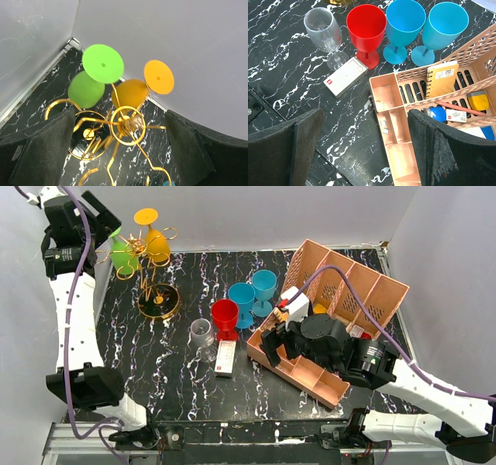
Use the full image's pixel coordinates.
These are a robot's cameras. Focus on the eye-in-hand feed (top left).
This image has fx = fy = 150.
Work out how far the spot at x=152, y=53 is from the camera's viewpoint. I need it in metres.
0.510 m
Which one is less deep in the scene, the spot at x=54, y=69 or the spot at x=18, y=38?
the spot at x=18, y=38
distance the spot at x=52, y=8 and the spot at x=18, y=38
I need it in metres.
0.109 m
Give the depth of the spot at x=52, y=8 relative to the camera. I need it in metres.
0.349 m
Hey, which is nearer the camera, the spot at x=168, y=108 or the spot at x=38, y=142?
the spot at x=38, y=142
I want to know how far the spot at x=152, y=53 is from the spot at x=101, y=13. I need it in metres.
0.207 m
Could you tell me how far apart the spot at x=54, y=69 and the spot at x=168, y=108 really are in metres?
0.507 m
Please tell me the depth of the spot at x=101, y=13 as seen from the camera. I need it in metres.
0.467 m
